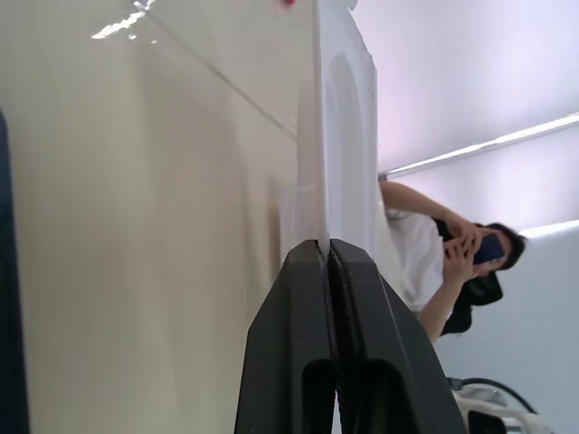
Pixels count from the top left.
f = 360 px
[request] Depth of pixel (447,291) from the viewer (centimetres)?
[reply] The camera is 95.8 centimetres from pixel (447,291).
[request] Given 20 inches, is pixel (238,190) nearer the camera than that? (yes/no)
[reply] Yes.
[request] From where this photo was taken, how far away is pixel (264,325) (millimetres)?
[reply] It's 67 millimetres away.
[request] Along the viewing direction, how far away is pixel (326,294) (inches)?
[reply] Estimated at 2.7 inches.
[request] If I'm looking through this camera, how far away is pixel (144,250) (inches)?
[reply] About 6.9 inches from the camera.
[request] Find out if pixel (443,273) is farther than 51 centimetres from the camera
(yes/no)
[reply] Yes.
